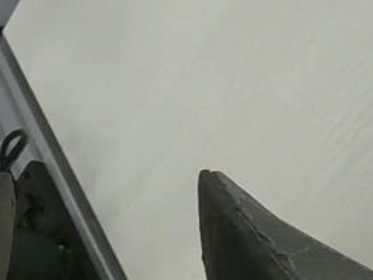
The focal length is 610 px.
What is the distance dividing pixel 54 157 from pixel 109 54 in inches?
3.84

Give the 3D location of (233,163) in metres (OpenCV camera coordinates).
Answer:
(0.027, 0.014, 0.376)

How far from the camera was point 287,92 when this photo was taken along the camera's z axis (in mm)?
359

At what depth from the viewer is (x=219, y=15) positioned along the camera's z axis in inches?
16.06

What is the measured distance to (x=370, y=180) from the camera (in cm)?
31.5

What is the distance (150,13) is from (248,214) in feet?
1.193

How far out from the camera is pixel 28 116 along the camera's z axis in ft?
1.781

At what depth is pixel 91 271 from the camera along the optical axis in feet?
1.416

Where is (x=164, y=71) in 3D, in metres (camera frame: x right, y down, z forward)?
(-0.017, -0.049, 0.435)

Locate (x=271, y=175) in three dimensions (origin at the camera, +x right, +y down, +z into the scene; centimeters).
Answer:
(4.7, 2.0, 35.5)

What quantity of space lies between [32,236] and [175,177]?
4.59 inches

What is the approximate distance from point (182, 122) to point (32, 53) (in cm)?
22.3

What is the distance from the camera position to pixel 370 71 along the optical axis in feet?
1.070

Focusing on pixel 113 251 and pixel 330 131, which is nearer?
pixel 330 131

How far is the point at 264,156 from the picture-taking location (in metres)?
0.360

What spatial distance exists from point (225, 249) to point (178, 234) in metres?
0.282

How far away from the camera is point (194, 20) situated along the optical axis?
0.424 m

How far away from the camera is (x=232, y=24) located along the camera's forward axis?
398 mm

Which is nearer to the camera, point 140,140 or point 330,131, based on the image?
point 330,131

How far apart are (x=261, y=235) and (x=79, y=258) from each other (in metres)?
0.357
